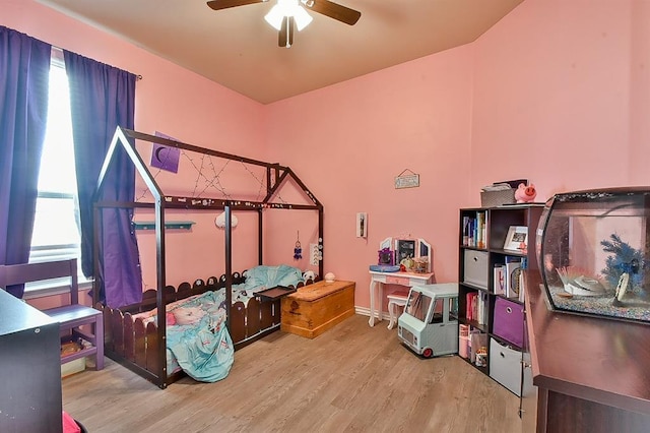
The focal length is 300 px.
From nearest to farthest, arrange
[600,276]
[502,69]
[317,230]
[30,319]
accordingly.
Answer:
1. [30,319]
2. [600,276]
3. [502,69]
4. [317,230]

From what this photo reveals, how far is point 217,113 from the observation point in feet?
12.2

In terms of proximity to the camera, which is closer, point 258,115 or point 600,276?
point 600,276

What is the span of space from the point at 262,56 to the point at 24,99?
1951 mm

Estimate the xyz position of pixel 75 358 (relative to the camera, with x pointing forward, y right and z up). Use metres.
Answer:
(2.14, -1.78, -1.01)

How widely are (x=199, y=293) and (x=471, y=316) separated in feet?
9.13

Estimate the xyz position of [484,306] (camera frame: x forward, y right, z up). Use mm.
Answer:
(2357, 1258, -707)

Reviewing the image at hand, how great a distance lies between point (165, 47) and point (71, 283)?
7.50 ft

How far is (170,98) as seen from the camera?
3.20m

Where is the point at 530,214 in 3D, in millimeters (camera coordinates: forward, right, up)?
(2002, 1373, 10)

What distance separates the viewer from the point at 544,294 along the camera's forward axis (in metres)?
1.21

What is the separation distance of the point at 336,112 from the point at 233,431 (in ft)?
10.9

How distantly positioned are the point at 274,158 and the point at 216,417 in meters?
3.24

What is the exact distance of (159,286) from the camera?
2.04m

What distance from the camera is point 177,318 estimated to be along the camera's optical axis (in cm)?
257

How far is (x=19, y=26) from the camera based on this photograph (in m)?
2.21

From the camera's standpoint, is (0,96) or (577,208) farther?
(0,96)

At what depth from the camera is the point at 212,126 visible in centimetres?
366

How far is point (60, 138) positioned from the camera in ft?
8.07

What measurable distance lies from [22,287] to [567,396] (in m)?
3.12

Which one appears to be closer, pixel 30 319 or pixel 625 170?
pixel 30 319

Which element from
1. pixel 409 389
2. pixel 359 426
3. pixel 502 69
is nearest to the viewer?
pixel 359 426

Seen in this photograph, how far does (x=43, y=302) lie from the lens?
2.33 metres
